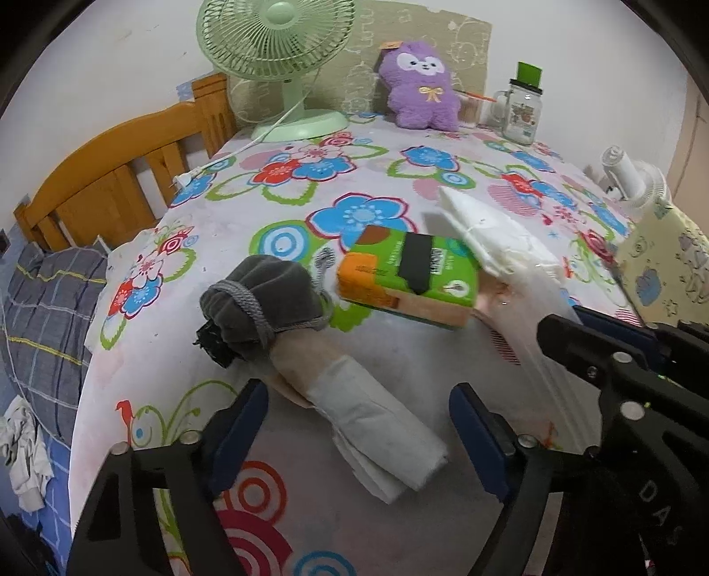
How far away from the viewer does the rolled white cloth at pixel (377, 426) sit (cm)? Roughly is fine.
10 centimetres
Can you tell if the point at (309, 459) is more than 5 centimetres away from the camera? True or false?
True
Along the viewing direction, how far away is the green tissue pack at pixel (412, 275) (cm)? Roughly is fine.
13 centimetres
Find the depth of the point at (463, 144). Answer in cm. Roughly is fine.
35 centimetres
